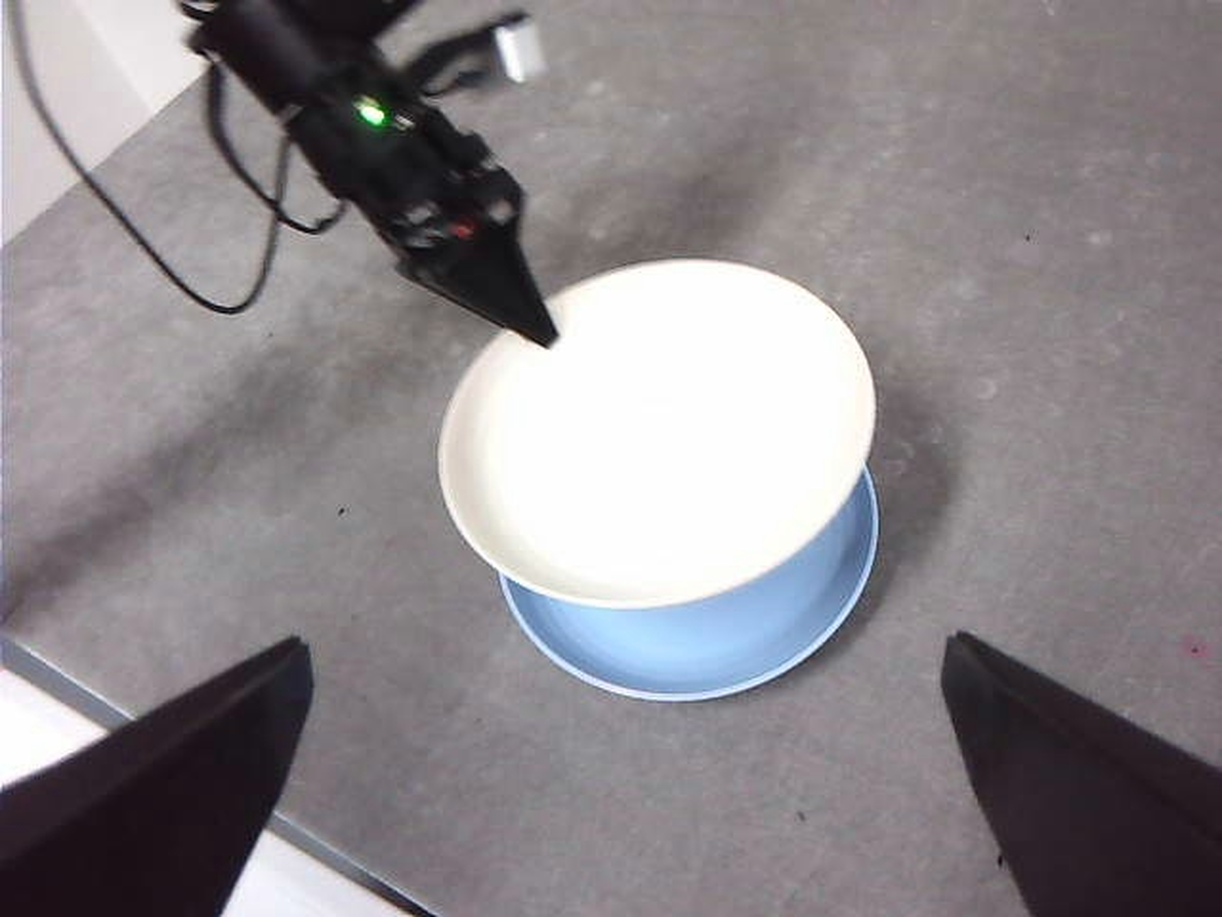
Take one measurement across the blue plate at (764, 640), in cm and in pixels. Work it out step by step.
Actual span ≈ 16.5 cm
Opposite edges: (547, 655), (873, 561)
Span in the image = sqrt((873 - 547)^2 + (655 - 561)^2) = 339 px
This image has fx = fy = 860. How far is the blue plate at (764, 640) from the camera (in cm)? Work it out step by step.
Depth = focal length * actual span / span in the image = 860 * 16.5 / 339 = 41.9 cm
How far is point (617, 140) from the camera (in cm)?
67.8
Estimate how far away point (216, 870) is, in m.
0.100
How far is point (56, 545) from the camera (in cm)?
54.5
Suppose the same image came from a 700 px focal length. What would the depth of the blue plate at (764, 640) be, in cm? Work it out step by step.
Depth = focal length * actual span / span in the image = 700 * 16.5 / 339 = 34.1 cm
